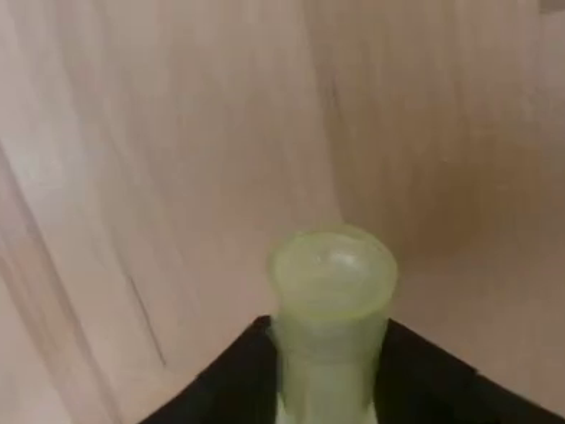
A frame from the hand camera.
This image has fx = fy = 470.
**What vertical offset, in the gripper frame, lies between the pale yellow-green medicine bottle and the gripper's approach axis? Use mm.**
5 mm down

